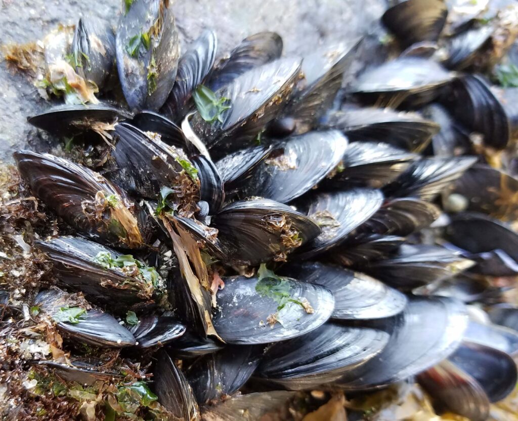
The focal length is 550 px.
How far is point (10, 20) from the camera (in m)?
0.168
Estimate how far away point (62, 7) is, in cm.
17.8
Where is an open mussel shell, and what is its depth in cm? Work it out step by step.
Pixel: (85, 199)
Edge pixels: (14, 154), (149, 240)
Size in the image = sqrt((149 - 14)**2 + (240 - 154)**2) = 160 px
True size ~ 4.2 cm
Depth = focal length * true size / size in the image = 550 * 4.2 / 160 = 14.4 cm
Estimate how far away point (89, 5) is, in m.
0.182
